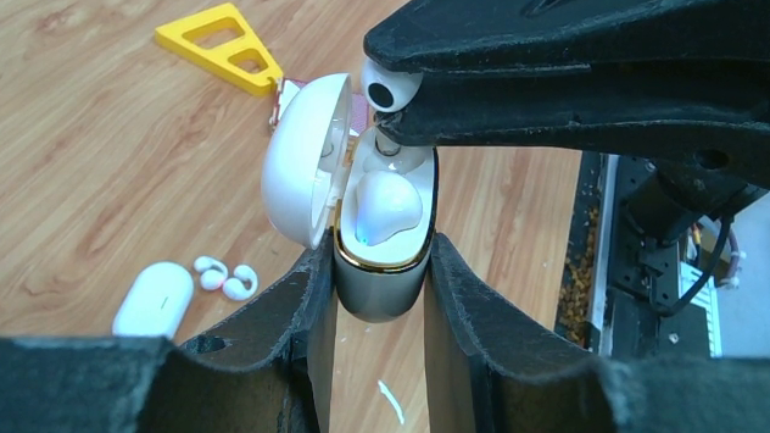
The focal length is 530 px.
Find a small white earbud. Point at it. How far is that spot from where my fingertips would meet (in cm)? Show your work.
Where the fingertips would meet: at (383, 241), depth ≈ 14.9 cm
Small white earbud: at (388, 193), depth ≈ 11.4 cm
Ahead = object depth − fingertip depth = 11.4 − 14.9 = -3.5 cm
Right of the fingertips ≈ 0.1 cm
Down from the fingertips ≈ -1.4 cm
Total distance = √(ahead² + right² + down²) = √((-3.5)² + 0.1² + (-1.4)²) = 3.8 cm
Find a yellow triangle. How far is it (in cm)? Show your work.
Pixel: (218, 59)
Edge pixels: (183, 18), (281, 68)
Apparent size = √((281 − 183)² + (68 − 18)²) = 110 px
True size ≈ 11.6 cm
Distance = focal length × true size ÷ apparent size = 530 × 11.6 ÷ 110 = 55.9 cm
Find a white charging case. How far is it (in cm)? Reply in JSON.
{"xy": [308, 177], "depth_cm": 10.7}
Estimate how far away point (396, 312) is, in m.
0.091
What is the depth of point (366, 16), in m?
0.669
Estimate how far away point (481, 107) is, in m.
0.126
